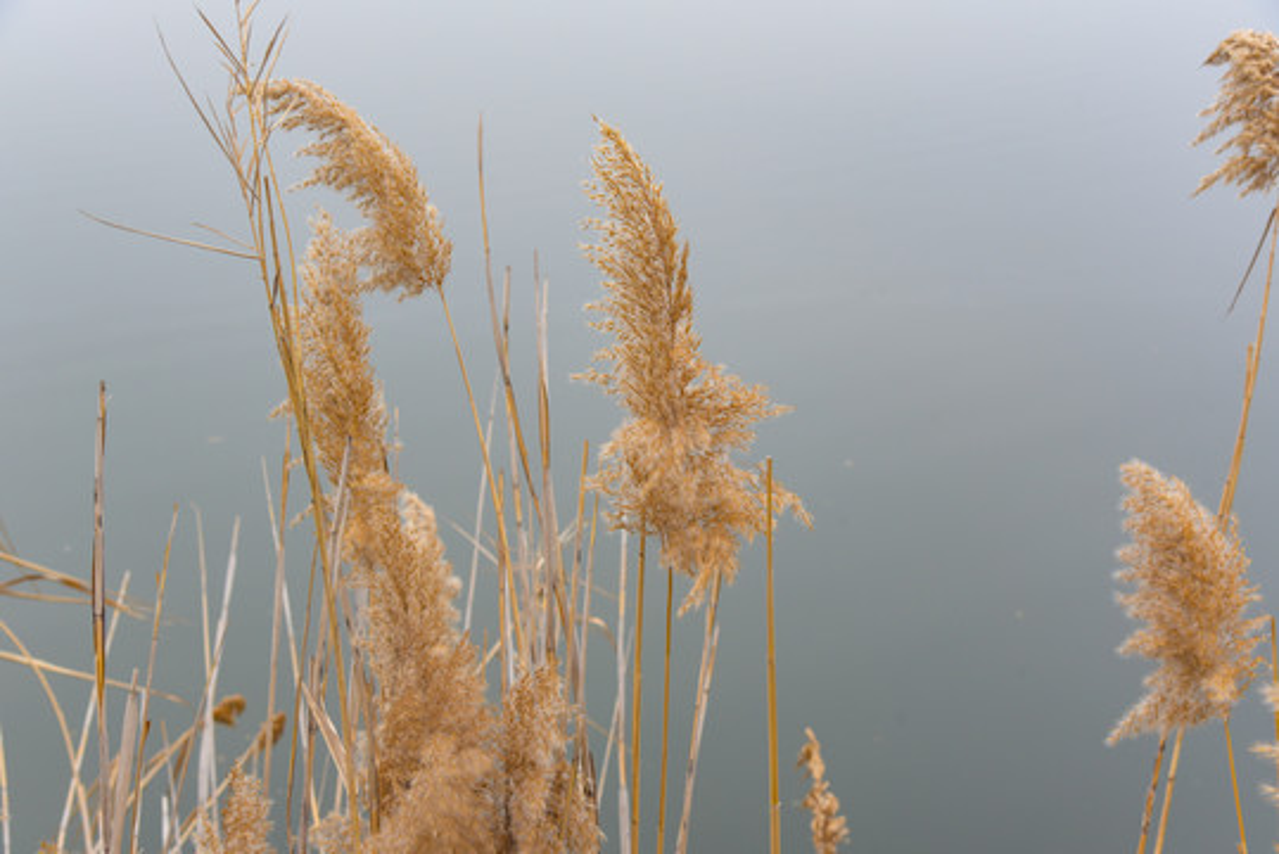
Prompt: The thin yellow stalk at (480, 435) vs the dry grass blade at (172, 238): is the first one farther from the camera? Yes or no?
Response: Yes

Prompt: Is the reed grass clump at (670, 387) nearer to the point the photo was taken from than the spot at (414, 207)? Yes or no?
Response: Yes

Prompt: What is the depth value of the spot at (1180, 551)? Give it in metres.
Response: 0.887 m

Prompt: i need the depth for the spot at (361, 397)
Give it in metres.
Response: 0.890 m

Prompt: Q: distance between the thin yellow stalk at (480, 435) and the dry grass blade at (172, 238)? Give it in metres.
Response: 0.272 m

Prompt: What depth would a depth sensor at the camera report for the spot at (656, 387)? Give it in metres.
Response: 0.804 m

